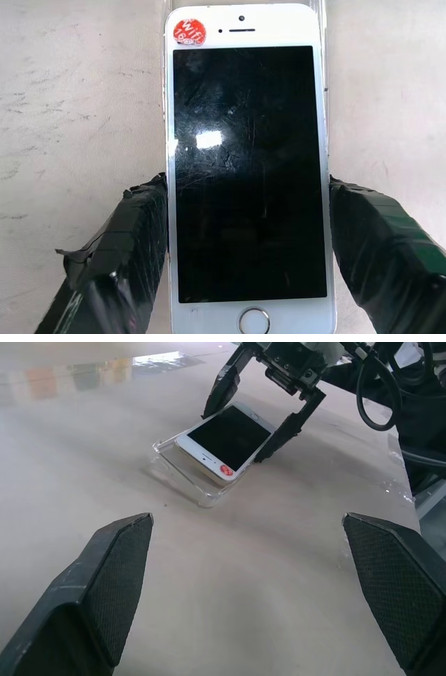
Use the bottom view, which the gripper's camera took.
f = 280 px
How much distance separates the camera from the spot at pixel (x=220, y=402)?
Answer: Approximately 25.4 centimeters.
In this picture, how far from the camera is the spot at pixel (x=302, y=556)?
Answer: Approximately 17.1 centimeters.
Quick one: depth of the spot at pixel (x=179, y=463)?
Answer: Approximately 20.8 centimeters.
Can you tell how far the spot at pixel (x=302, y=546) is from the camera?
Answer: Approximately 17.8 centimeters.
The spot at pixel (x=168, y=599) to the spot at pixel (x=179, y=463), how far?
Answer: Approximately 11.4 centimeters.
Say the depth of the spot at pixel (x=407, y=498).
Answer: Approximately 28.1 centimeters.
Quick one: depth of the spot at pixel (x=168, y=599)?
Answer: Approximately 12.3 centimeters.
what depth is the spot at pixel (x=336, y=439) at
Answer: Approximately 35.4 centimeters.
